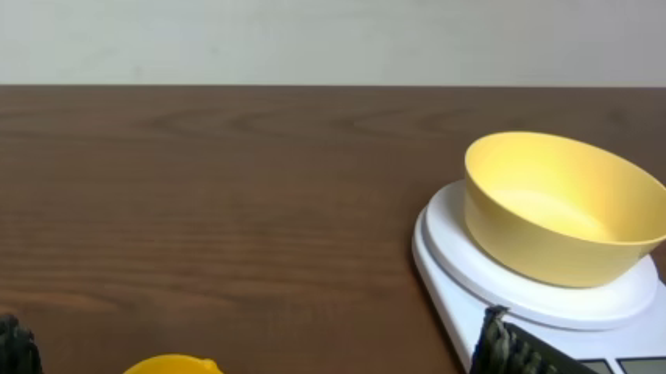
To hide the part of the white scale at (623, 326), which half of the photo should you cover, the right or left?
Answer: right
Suppose the white scale at (623, 326) gets flicked horizontally so it crosses the whole picture before leaving. Does it go left or right?
Answer: left
